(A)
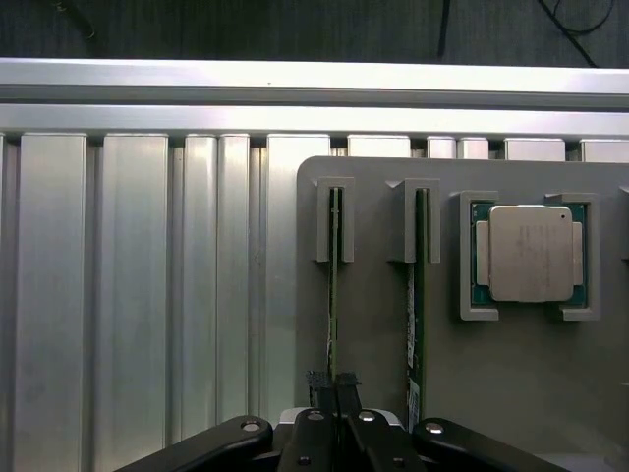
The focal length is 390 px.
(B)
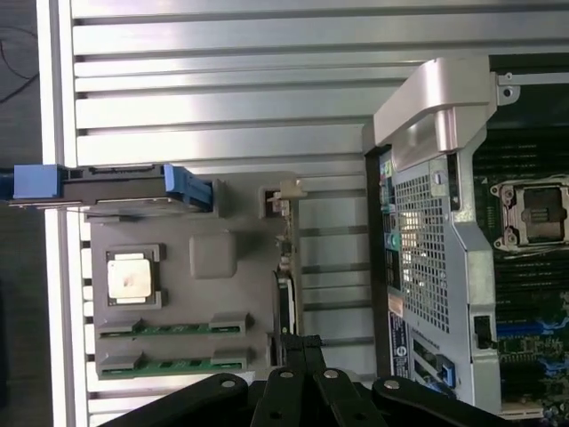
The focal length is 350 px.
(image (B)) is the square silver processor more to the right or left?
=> left
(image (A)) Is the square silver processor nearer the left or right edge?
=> right
